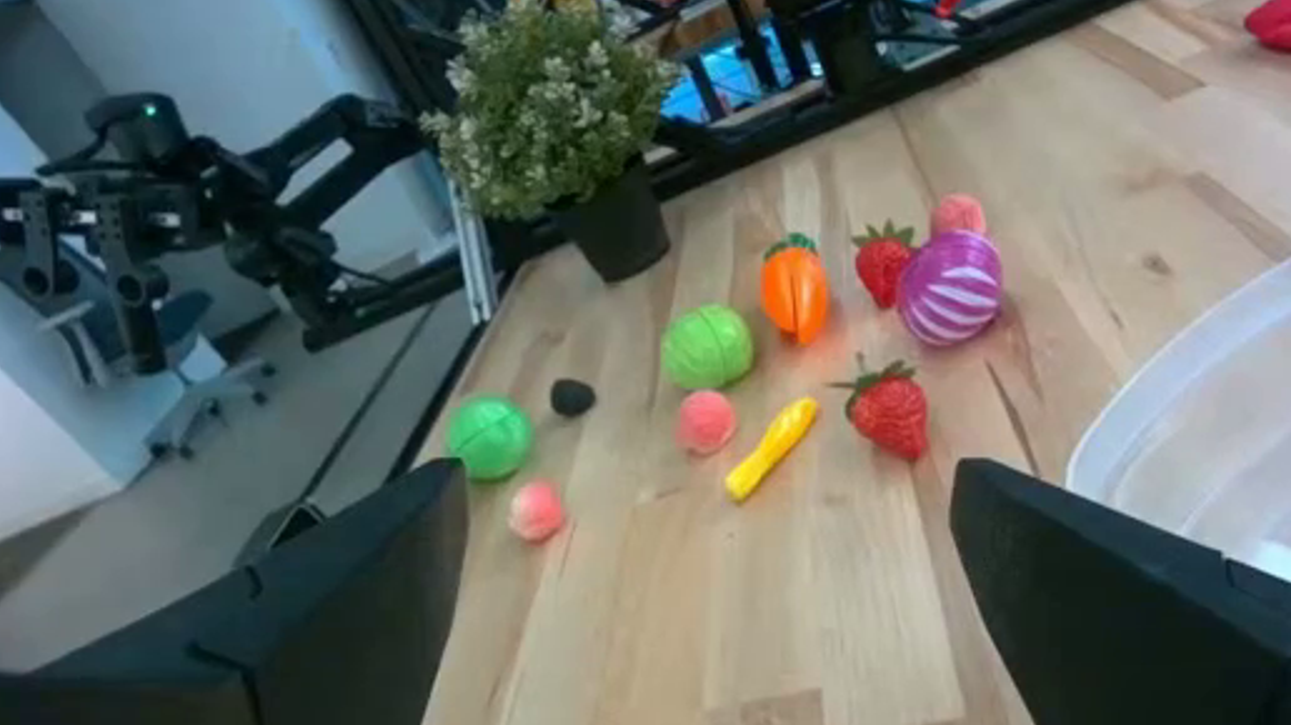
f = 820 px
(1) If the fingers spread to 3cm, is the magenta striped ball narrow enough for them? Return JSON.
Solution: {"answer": false}
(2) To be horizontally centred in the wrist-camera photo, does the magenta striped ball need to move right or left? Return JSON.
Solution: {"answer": "left"}
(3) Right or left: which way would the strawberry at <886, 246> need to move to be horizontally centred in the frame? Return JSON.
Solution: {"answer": "left"}
